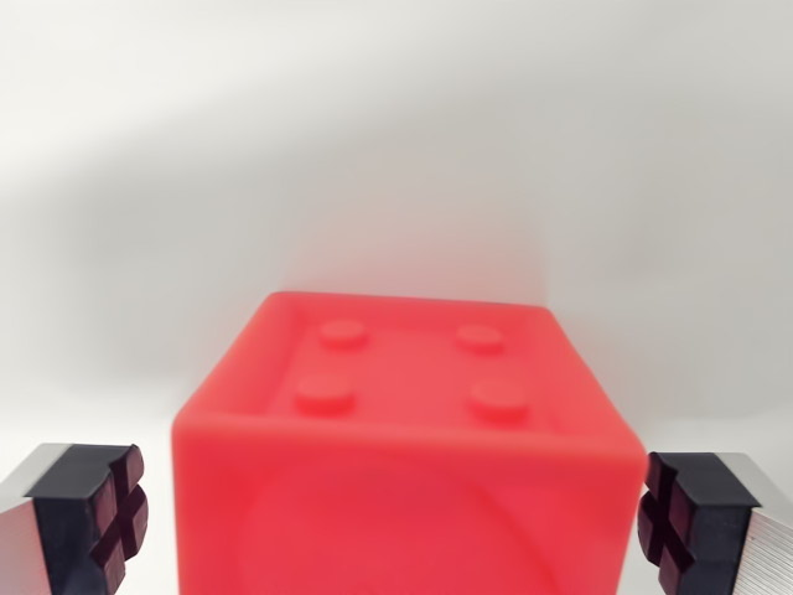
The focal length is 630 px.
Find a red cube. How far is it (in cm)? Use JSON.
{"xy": [373, 445], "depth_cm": 7.2}
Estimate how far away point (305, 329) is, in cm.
10.1
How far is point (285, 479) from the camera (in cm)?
7.3
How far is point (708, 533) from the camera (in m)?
0.09
